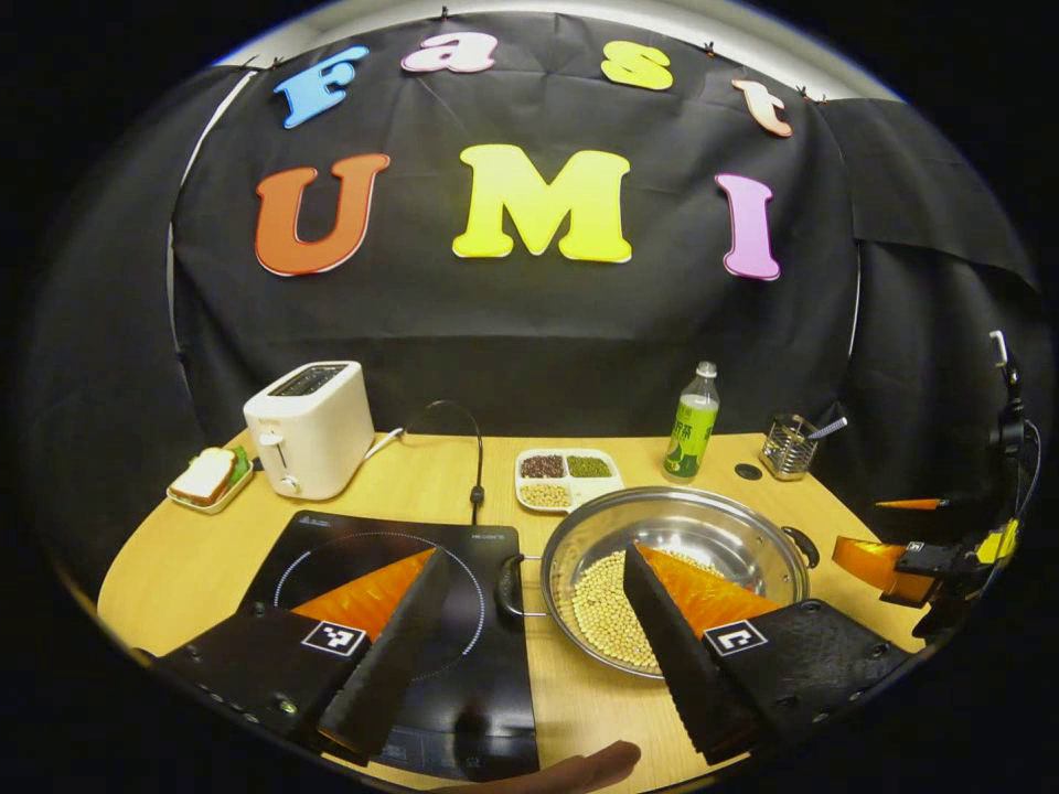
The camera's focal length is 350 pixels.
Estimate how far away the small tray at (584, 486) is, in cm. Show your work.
Physical span: about 15.7 cm
Edge pixels: (515, 480), (621, 480)
Span in the image = 621 - 515 = 106 px
Distance = focal length * physical span / span in the image = 350 * 15.7 / 106 = 51.8 cm
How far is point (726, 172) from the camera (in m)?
0.59
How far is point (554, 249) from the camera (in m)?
0.64
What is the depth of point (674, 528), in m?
0.36
